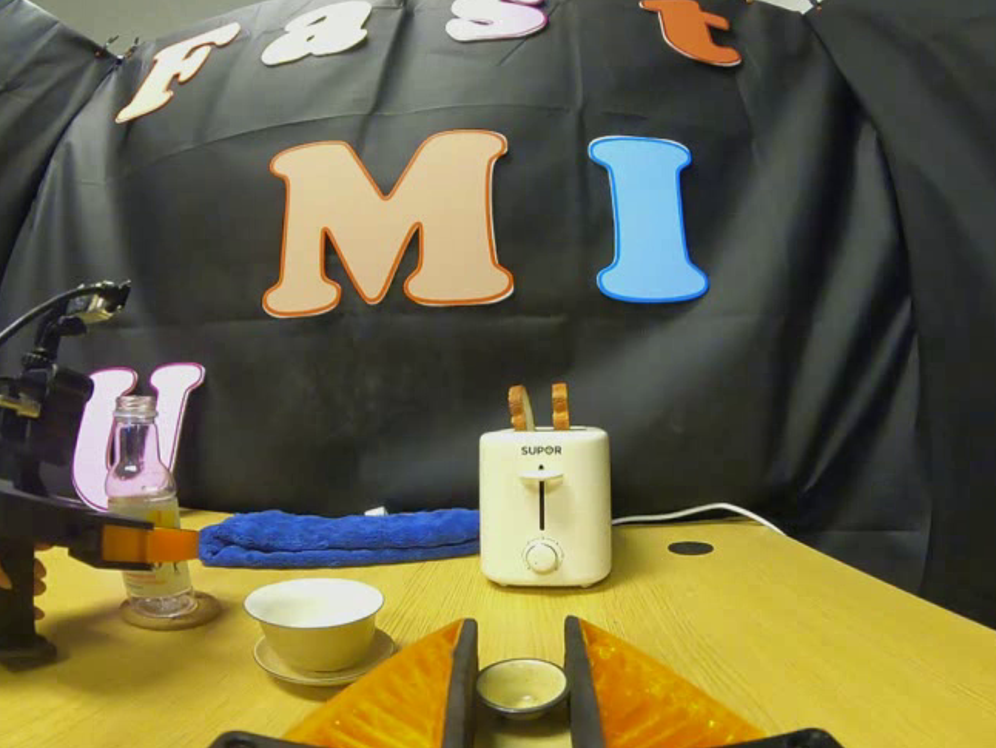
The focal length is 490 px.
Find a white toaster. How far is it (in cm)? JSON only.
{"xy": [543, 466], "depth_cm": 45.0}
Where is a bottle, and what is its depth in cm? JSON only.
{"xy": [137, 474], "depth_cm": 29.9}
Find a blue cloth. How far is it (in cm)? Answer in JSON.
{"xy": [261, 540], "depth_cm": 50.2}
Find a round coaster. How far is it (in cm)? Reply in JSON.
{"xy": [207, 609], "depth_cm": 33.2}
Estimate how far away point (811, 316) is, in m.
0.64
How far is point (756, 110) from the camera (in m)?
0.69
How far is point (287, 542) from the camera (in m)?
0.51
